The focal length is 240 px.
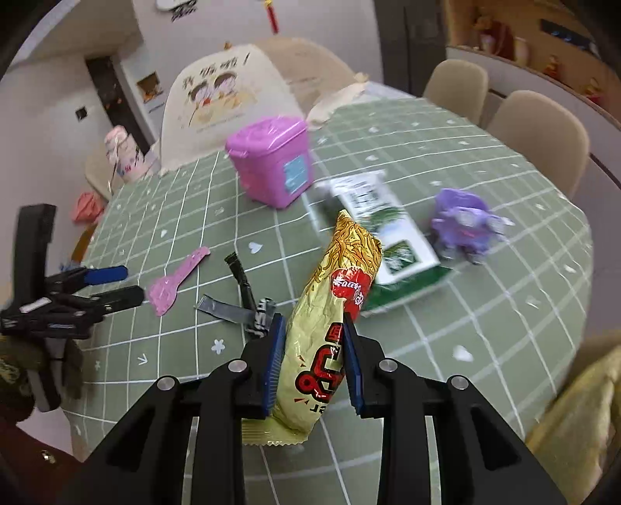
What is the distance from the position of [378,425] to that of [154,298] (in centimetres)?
26.5

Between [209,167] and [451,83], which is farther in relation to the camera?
[451,83]

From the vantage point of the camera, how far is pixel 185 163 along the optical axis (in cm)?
46.5

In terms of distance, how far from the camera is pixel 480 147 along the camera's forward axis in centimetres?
32.4

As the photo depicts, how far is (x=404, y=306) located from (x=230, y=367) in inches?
6.09

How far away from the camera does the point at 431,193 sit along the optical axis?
0.864 feet

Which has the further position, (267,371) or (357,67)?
(357,67)

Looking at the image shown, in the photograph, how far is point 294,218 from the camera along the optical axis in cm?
27.3

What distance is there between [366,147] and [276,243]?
232 millimetres

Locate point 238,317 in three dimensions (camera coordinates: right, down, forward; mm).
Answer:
(-66, 50, 205)

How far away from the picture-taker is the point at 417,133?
0.370 m

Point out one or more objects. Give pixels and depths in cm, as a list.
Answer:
- green-and-white packet [384, 233]: 20.2 cm
- purple toy [464, 223]: 16.6 cm
- gold snack bag [334, 307]: 11.4 cm

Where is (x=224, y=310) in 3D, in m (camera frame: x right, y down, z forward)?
(-0.082, 0.046, 0.213)

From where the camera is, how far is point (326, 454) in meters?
0.127

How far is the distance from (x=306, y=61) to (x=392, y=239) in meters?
0.681

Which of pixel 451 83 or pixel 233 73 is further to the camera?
pixel 451 83

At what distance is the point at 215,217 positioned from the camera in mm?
306

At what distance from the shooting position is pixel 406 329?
0.174m
